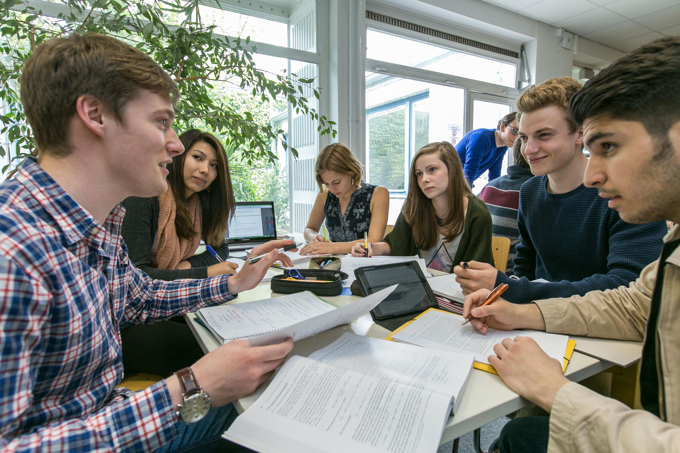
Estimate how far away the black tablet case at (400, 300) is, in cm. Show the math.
Edge pixels: (360, 267), (392, 330)
Real span ≈ 19.0 cm
Span in pixels = √((392 - 360)² + (330 - 267)²) = 71 px
Focal length ≈ 380 px
Distance = focal length × real span / span in pixels = 380 × 19.0 / 71 = 101.7 cm
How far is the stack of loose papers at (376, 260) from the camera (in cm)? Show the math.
Edge pixels: (341, 271), (424, 260)
Real span ≈ 35.3 cm
Span in pixels = √((424 - 341)² + (271 - 260)²) = 84 px
Distance = focal length × real span / span in pixels = 380 × 35.3 / 84 = 159.7 cm
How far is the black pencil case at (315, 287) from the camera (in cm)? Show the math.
Edge pixels: (271, 280), (342, 283)
Real span ≈ 24.0 cm
Span in pixels = √((342 - 271)² + (283 - 280)²) = 71 px
Distance = focal length × real span / span in pixels = 380 × 24.0 / 71 = 128.5 cm
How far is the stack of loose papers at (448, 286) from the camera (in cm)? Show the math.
Edge pixels: (426, 278), (463, 303)
Real span ≈ 15.3 cm
Span in pixels = √((463 - 426)² + (303 - 278)²) = 45 px
Distance = focal length × real span / span in pixels = 380 × 15.3 / 45 = 129.2 cm
